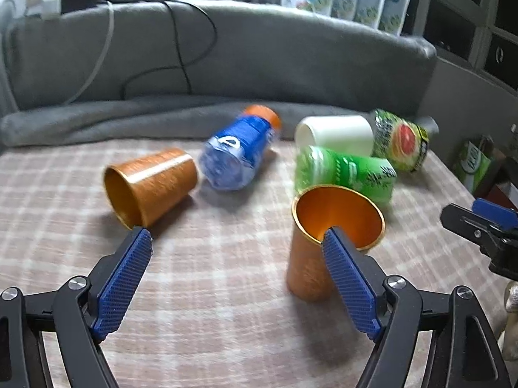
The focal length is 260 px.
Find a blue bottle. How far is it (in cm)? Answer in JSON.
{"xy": [231, 158], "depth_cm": 27.1}
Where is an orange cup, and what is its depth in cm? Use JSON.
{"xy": [326, 206], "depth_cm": 20.8}
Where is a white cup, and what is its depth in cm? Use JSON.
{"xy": [349, 135], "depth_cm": 32.5}
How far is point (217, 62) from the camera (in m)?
0.372
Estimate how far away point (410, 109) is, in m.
0.472
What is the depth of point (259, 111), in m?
0.347
